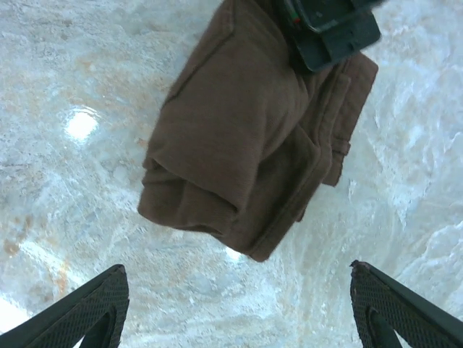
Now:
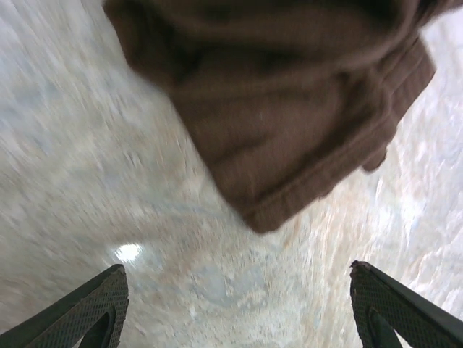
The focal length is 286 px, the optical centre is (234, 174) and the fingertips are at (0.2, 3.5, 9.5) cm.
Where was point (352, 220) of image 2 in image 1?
[321, 222]
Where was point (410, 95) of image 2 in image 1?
[356, 107]
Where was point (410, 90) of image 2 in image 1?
[354, 103]
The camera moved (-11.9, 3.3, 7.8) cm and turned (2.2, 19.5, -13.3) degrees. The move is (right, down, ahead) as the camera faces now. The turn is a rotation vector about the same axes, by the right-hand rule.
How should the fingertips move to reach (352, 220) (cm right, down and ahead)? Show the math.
Match in image 1: (321, 222)
Lens distortion: small
Without the rotation = (321, 222) rotated by (-2.2, -19.5, 13.3) degrees = (208, 239)
Parallax in x = 208 - 352 = -144 px
Pixels from centre = 208 - 234 = -26 px
Depth = (focal length * move right - pixels from centre * move ahead) / parallax = (286 * (-11.9) - (-26) * 7.8) / (-144) = (-3403.4 - (-202.8)) / (-144) = -3200.6 / (-144) = 22.2 cm
Right of the camera = (x - centre x) * depth / focal length = (352 - 234) * 22.2 / 286 = 9.2 cm
Down from the camera = (y - centre y) * depth / focal length = (220 - 174) * 22.2 / 286 = 3.6 cm
Offset = (right, down, depth) - fingertips = (9.2, 3.6, 22.2) - (0.2, 3.5, 9.5) = (9.0, 0.1, 12.7) cm
Would closing now pinch that exact spot? no
